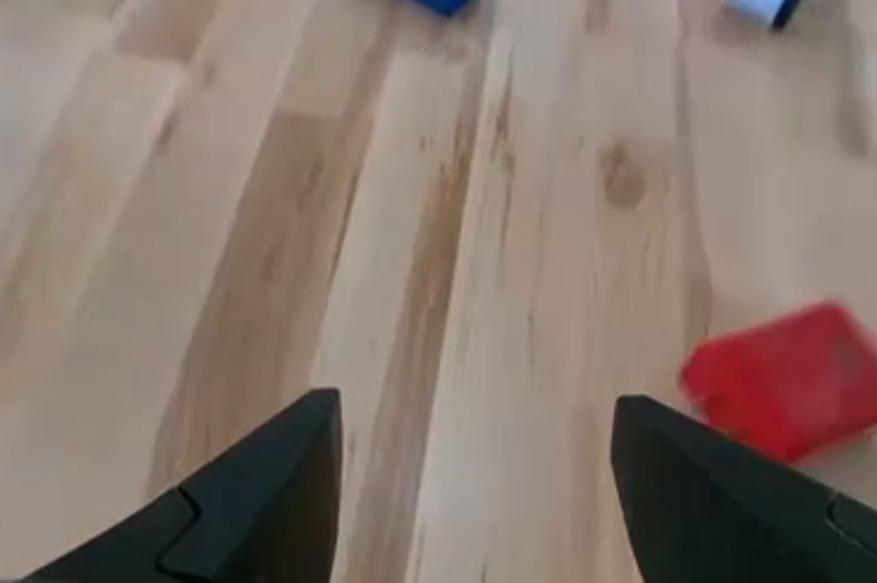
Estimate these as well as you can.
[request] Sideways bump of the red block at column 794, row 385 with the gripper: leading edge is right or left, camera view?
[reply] right
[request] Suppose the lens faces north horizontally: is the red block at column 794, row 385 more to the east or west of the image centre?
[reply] east
